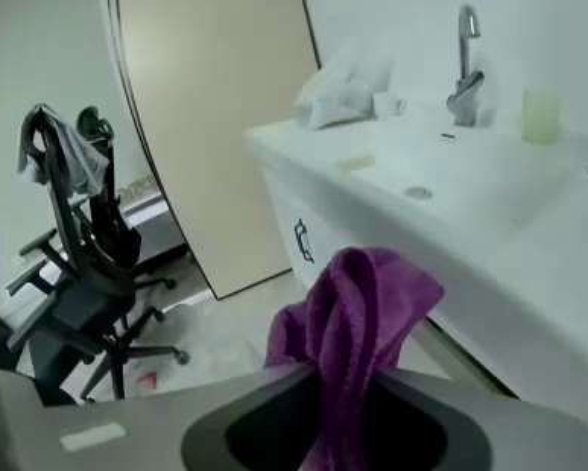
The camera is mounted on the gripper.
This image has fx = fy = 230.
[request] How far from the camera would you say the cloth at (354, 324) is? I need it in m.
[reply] about 0.085 metres
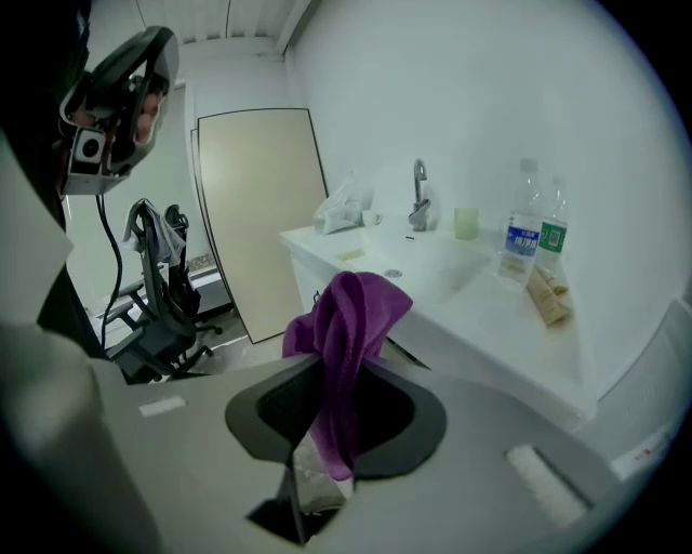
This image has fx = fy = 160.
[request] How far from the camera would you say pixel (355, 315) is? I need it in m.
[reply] about 0.093 metres
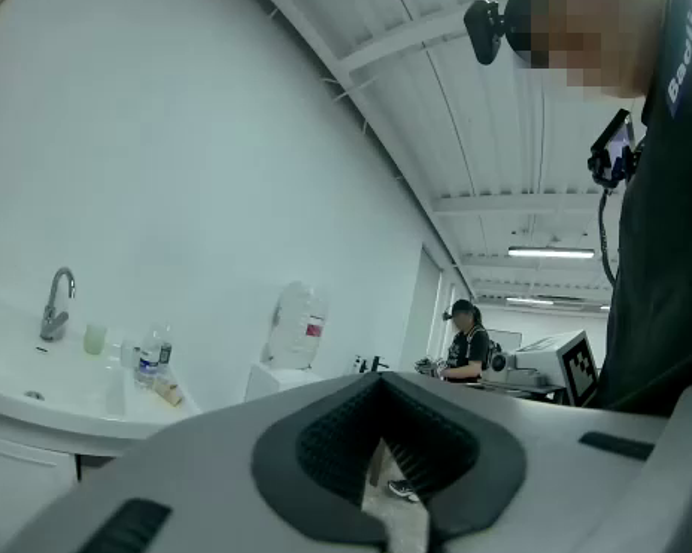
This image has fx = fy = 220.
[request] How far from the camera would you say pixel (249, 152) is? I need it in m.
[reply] about 1.064 metres
